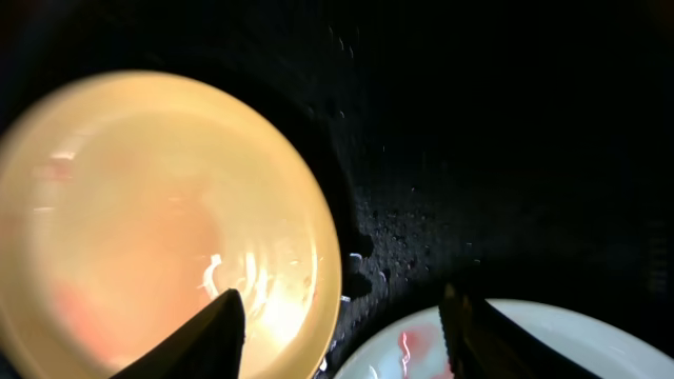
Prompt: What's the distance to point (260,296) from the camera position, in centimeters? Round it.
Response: I'd say 19 centimeters.

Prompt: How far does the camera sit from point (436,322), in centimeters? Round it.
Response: It's roughly 17 centimeters from the lens.

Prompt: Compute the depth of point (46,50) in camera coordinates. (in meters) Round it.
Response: I'd say 0.19 meters.

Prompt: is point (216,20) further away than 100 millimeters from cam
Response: yes

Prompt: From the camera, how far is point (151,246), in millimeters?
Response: It's roughly 193 millimeters from the lens.

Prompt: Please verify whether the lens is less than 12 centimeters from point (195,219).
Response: no

